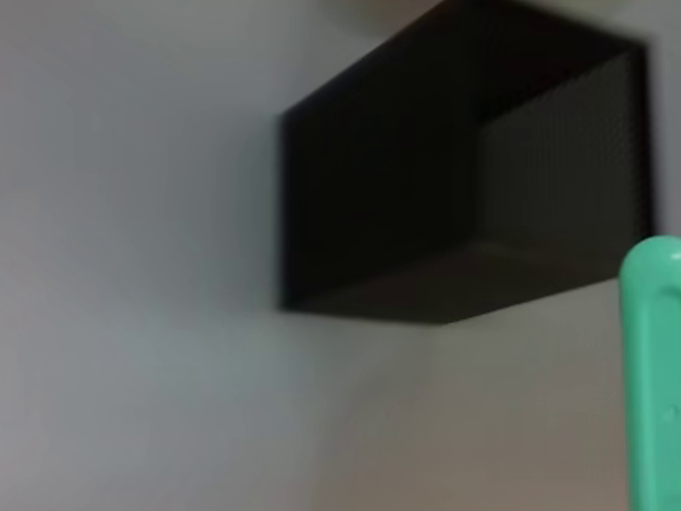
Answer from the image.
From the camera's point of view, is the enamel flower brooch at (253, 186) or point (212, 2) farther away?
No enamel flower brooch in view, so I can't say.
Where in the image do you see a pen holder, and how far from the camera (in centimeters)?
(468, 167), 27 centimeters
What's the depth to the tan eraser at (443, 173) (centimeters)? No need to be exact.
This photo doesn't show any tan eraser.
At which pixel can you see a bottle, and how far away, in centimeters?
I don't see the bottle anywhere in the frame.
